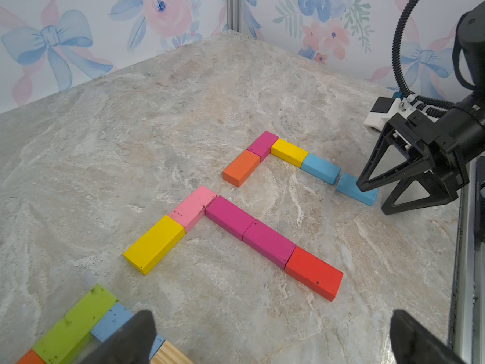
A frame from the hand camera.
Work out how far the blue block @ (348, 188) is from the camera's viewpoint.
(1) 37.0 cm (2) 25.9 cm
(1)

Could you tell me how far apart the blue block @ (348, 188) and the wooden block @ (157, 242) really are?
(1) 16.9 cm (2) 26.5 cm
(2)

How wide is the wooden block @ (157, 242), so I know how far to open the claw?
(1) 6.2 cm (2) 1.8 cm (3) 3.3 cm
(3)

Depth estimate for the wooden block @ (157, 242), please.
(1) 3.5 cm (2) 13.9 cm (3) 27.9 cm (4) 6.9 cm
(3)

